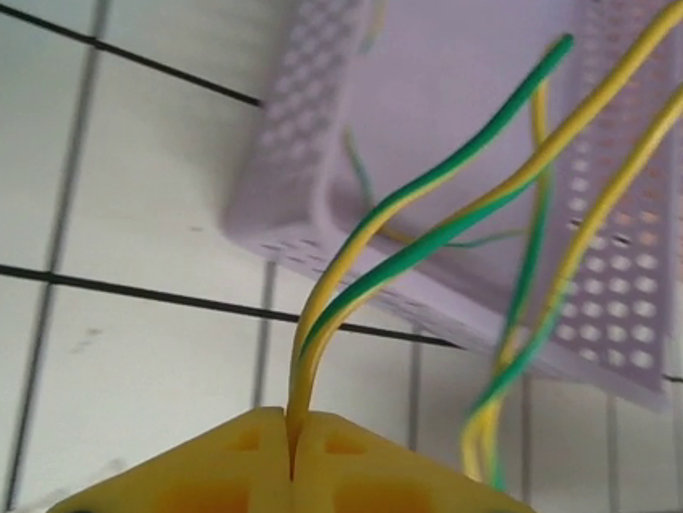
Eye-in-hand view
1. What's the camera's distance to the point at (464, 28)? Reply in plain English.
Maybe 41.3 cm.
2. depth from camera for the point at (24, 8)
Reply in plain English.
I'd estimate 23.6 cm.
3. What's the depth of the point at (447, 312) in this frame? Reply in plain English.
The camera is 25.5 cm from the point at (447, 312).
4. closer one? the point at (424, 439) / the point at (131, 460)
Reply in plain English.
The nearer one is the point at (131, 460).
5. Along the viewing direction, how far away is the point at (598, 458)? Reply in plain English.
46.0 cm or so.
